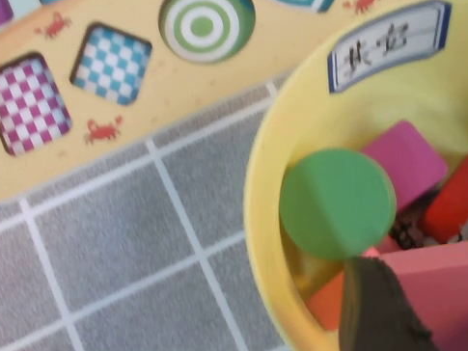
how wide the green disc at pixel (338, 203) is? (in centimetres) 3.3 cm
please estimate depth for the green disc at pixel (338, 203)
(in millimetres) 167 mm
